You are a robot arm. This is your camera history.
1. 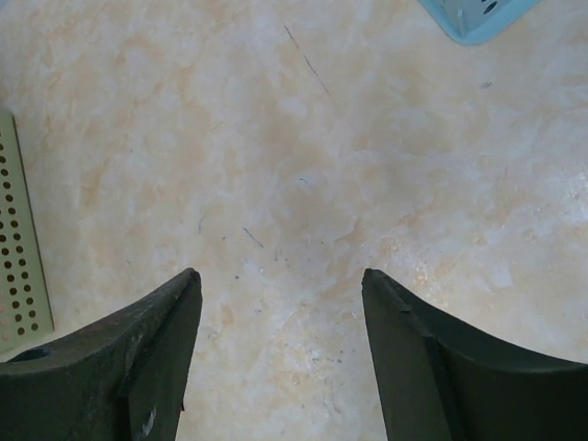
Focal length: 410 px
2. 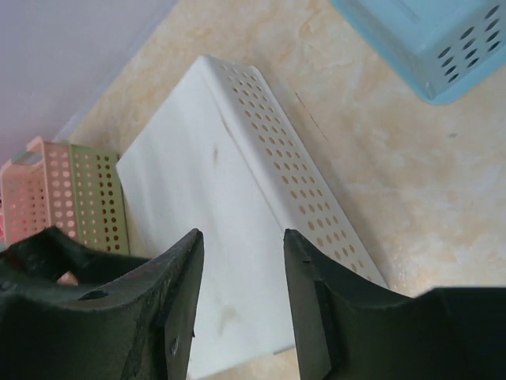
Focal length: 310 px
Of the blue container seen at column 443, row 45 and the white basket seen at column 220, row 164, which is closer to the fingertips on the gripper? white basket
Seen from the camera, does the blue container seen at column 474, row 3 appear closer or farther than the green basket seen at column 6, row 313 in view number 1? closer
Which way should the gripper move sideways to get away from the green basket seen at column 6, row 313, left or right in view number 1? right
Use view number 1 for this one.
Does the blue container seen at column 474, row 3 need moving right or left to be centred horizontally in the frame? left
